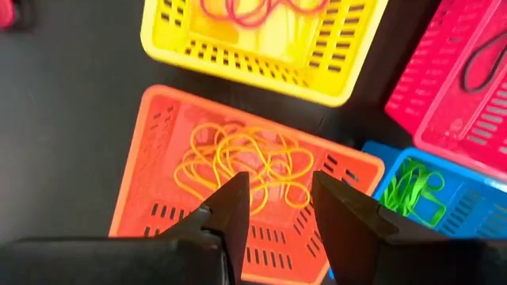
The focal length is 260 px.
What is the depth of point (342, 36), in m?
0.153
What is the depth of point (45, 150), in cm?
18.5
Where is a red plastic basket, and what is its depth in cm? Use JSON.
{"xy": [286, 260], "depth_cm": 20.6}
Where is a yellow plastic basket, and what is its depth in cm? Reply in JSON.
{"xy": [298, 56], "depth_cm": 18.5}
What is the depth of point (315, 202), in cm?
9.7
